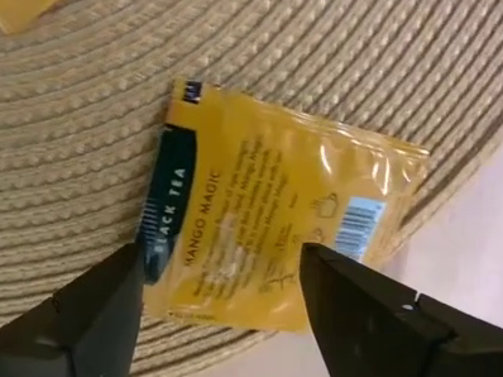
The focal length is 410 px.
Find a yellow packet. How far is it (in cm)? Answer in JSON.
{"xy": [277, 179], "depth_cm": 10.7}
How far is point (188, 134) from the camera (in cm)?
10.1
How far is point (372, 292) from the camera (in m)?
0.08
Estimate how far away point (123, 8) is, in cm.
8.9
